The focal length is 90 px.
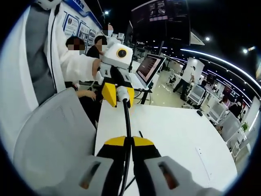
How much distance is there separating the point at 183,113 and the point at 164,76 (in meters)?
5.067

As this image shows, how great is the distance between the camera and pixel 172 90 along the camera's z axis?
3.909 meters

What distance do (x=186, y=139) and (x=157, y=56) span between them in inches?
23.95

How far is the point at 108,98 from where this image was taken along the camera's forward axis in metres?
0.154

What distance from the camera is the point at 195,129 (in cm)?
52.0

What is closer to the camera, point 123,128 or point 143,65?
point 123,128

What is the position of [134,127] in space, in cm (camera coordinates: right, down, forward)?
(2.3, 15.8, 45.4)

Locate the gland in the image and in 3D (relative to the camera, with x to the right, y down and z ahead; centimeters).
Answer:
[123, 93], at (-1.3, -0.8, 15.4)

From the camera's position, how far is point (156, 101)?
2499 millimetres

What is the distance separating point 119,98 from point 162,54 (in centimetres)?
644.6

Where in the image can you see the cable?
(126, 118)

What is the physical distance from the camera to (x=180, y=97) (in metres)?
3.343

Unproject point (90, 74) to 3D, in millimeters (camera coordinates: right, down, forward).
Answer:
(-140, -84, 272)

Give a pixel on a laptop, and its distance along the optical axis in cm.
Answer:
(149, 67), 61.9 cm

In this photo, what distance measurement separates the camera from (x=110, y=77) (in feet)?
0.591

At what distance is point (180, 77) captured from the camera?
361.6cm

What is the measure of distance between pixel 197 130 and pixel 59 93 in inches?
34.49

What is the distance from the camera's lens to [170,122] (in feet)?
1.803

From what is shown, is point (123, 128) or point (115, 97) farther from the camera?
point (123, 128)

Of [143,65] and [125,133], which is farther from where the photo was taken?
[143,65]
